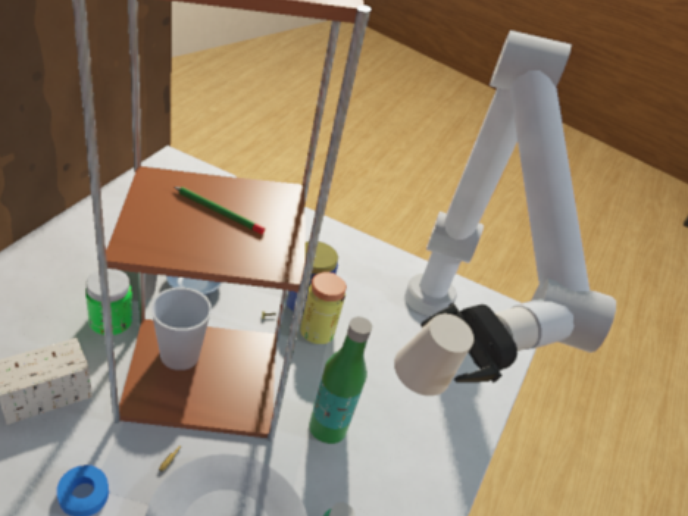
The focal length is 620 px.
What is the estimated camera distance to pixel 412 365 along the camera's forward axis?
683 mm

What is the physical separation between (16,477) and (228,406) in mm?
315

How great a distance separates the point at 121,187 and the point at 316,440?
727 millimetres

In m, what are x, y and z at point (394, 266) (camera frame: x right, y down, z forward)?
(0.099, 0.020, 1.285)

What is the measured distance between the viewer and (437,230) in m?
1.096

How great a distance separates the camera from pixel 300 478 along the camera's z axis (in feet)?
2.872

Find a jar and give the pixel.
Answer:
(324, 307)

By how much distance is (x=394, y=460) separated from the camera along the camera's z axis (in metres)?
0.934

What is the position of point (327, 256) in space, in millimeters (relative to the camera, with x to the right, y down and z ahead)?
(-30, -1, 1080)

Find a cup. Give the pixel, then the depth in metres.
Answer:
(181, 316), 0.974 metres

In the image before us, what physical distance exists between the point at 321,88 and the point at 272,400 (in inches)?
18.47

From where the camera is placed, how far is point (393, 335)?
3.721 feet

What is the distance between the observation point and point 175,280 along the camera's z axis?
3.670ft

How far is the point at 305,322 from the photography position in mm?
1061

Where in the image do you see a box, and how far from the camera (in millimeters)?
(41, 380), 821 millimeters

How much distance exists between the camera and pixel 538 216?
80.5cm

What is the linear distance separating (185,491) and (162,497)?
35 millimetres
